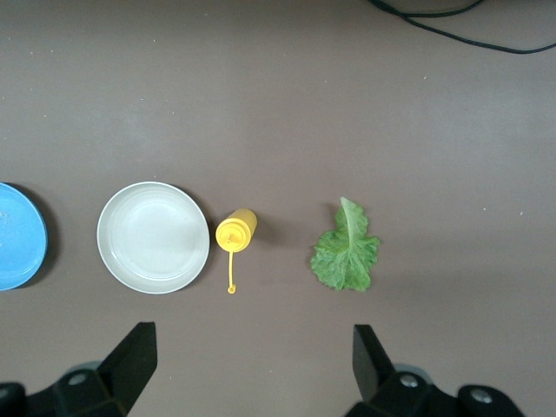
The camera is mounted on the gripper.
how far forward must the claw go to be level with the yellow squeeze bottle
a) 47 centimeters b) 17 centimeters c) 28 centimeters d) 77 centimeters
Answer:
c
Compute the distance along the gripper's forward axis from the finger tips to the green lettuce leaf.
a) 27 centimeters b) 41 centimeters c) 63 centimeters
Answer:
b
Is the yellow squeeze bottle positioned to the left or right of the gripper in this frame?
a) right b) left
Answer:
b
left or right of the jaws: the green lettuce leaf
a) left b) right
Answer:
b
